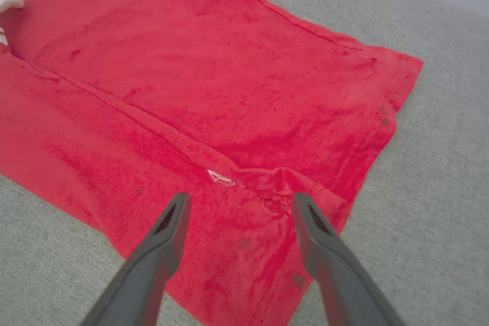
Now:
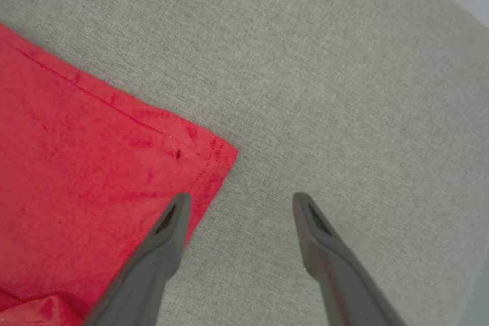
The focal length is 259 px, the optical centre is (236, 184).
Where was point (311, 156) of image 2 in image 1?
[487, 175]
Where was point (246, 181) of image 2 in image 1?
[424, 199]
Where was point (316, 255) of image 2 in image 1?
on the gripper
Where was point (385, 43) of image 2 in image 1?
out of view
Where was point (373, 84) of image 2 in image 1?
out of view
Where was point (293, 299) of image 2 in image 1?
out of view
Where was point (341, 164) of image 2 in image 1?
out of view
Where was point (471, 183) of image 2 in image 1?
out of view
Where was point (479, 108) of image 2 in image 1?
out of view
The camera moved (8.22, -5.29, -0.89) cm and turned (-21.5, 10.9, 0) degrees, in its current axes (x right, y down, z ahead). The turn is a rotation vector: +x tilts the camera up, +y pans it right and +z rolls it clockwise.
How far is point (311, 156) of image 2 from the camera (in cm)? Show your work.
Same point in image 1: (487, 175)
Lens distortion: too large to triangulate
Depth by eye ≈ 19.6 cm
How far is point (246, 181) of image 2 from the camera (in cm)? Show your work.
Same point in image 1: (424, 199)
Lens distortion: small
Without the rotation = (424, 199) rotated by (21.5, -10.9, 0) degrees = (364, 103)
Parallax in x = 364 - 246 = 118 px
Pixels from centre = 364 - 236 = 128 px
Depth = (focal length * move right - pixels from centre * move ahead) / parallax = (259 * 8.22 - 128 * (-0.89)) / 118 = (2128.98 - (-113.92)) / 118 = 2242.9 / 118 = 19.0 cm
